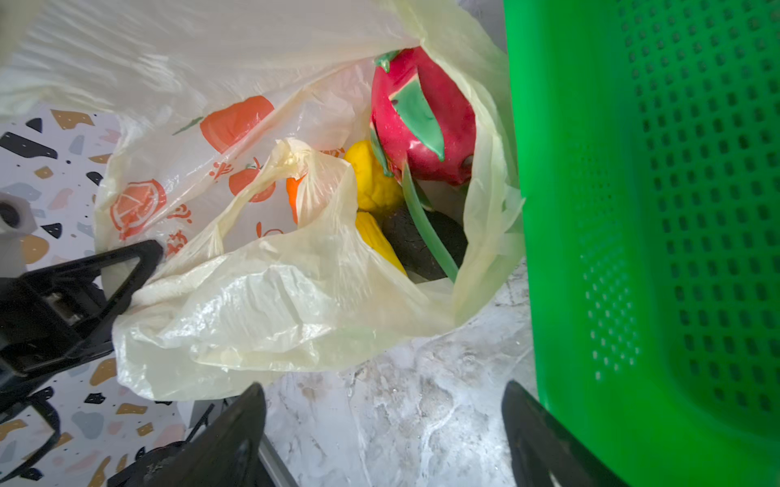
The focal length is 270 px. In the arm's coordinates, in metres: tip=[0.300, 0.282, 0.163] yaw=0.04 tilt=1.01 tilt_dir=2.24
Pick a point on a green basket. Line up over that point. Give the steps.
Green basket: pixel (646, 85)
Spot straight below the gripper: (519, 361)
Error right in the picture ~ 0.099 m
Error up in the picture ~ 0.156 m
Picture right, in the arm's axes = (cos(yaw), sin(yaw)) = (cos(0.04), sin(0.04)) = (0.999, 0.040)
Picture up, in the arm's axes = (-sin(yaw), cos(yaw)) = (-0.040, 0.999)
Move = error right * picture right + error up * picture up = 0.099 * (0.999, 0.040) + 0.156 * (-0.040, 0.999) = (0.093, 0.160) m
Target = tip + move = (0.300, 0.282) + (0.093, 0.160) = (0.393, 0.442) m
Distance to move = sqrt(0.093**2 + 0.160**2) = 0.185 m
Lined up already (within 0.02 m)? 0.185 >= 0.02, so no
